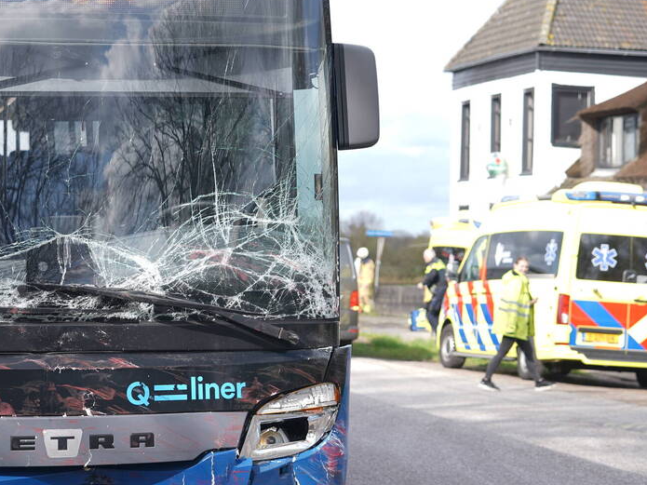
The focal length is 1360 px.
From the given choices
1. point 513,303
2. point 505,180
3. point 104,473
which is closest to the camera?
point 104,473

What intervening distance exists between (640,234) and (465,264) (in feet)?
10.1

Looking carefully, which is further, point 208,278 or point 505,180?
point 505,180

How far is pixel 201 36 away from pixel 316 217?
2.92ft

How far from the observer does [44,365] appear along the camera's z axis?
5.18 metres

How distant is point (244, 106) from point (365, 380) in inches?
484

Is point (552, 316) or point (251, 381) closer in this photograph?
point (251, 381)

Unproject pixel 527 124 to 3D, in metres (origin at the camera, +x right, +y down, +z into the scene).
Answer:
(5.70, -3.30, 38.03)

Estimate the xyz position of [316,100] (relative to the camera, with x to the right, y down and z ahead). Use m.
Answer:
(-0.03, -0.60, 5.74)

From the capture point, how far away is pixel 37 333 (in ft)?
17.2

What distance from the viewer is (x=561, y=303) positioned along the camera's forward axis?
17485 millimetres

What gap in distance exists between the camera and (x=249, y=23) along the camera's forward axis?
567 centimetres

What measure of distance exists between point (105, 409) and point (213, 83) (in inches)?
55.9

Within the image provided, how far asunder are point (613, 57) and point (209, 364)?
34.0 m

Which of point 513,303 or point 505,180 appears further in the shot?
point 505,180

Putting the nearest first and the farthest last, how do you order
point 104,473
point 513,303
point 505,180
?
1. point 104,473
2. point 513,303
3. point 505,180

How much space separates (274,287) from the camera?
217 inches

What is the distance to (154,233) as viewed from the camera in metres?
5.44

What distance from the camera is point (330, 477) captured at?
18.2ft

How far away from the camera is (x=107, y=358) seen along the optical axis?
5.24 meters

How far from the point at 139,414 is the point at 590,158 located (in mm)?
30006

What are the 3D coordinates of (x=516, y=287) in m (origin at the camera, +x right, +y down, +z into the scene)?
(2.38, 0.55, 16.82)

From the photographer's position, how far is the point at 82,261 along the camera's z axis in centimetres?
536
